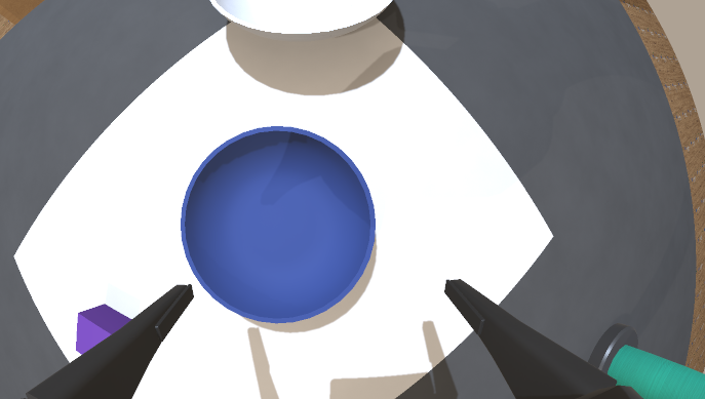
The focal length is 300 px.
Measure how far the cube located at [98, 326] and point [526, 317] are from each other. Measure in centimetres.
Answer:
approx. 32.2 cm
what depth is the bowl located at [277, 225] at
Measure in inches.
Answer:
approx. 7.2 in
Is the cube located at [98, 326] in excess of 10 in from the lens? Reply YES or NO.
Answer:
NO
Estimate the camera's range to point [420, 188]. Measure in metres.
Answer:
approx. 0.201 m
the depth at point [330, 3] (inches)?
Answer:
approx. 8.0 in
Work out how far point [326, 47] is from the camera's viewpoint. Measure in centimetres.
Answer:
approx. 20.3 cm
